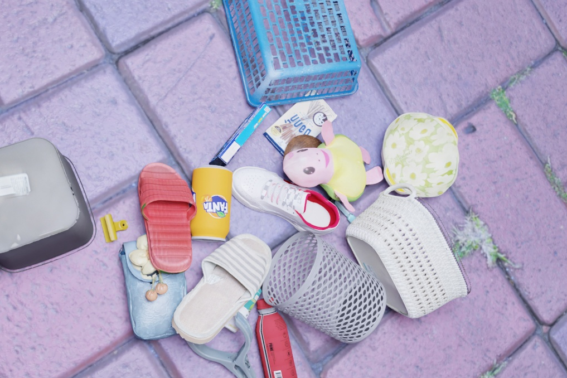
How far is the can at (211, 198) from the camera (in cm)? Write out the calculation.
Edges: (212, 165), (209, 240)
Physical size parallel to the image plane ≈ 14.6 cm
Size in the image = √((212 - 209)² + (240 - 165)²) = 75 px
Focal length ≈ 510 px
Distance = focal length · physical size / size in the image = 510 · 14.6 / 75 = 99.3 cm
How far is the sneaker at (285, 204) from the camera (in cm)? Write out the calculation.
Edges: (232, 177), (338, 224)
Physical size parallel to the image plane ≈ 23.0 cm
Size in the image = √((338 - 232)² + (224 - 177)²) = 116 px
Distance = focal length · physical size / size in the image = 510 · 23.0 / 116 = 101.1 cm
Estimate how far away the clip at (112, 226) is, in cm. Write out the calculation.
Edges: (108, 213), (116, 240)
Physical size parallel to the image plane ≈ 5.2 cm
Size in the image = √((116 - 108)² + (240 - 213)²) = 28 px
Distance = focal length · physical size / size in the image = 510 · 5.2 / 28 = 94.7 cm
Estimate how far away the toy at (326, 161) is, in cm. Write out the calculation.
Edges: (293, 138), (362, 193)
Physical size parallel to the image plane ≈ 17.7 cm
Size in the image = √((362 - 293)² + (193 - 138)²) = 88 px
Distance = focal length · physical size / size in the image = 510 · 17.7 / 88 = 102.6 cm
